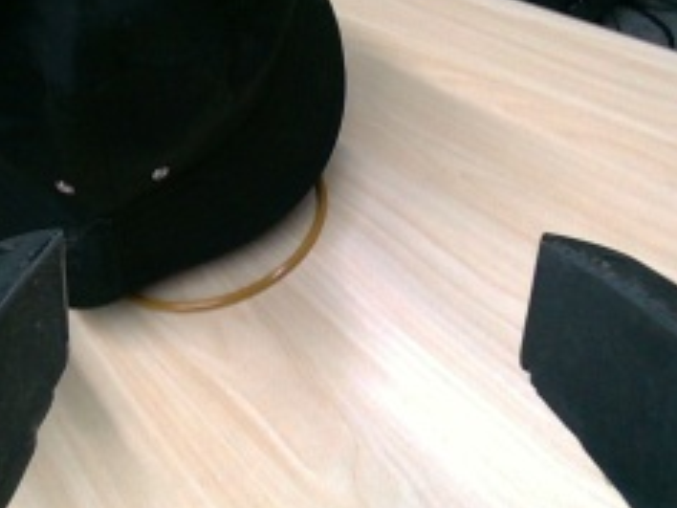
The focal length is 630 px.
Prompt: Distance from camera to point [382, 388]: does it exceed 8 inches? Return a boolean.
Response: True

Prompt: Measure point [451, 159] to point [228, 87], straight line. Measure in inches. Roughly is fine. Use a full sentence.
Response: Between point [451, 159] and point [228, 87], the distance is 8 inches.

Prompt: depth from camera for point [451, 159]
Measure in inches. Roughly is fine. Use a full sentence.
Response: The camera sees point [451, 159] at a depth of 16 inches.

